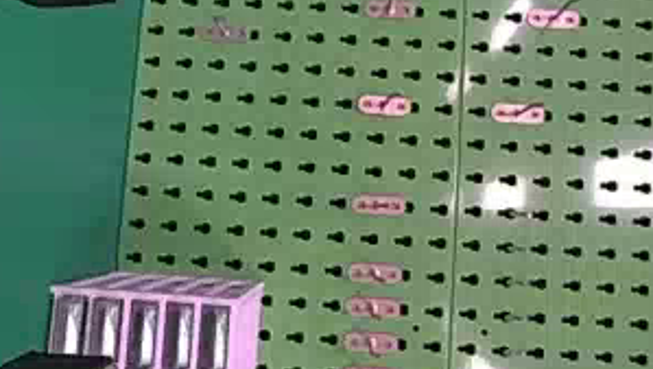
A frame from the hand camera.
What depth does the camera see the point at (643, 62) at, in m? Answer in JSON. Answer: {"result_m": 0.72}
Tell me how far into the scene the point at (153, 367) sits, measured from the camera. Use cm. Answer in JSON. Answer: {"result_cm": 55}
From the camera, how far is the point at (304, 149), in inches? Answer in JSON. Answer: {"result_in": 28}
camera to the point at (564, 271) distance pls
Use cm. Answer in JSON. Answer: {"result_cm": 68}
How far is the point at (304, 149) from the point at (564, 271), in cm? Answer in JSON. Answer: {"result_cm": 42}
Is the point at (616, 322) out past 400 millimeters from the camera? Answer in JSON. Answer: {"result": true}
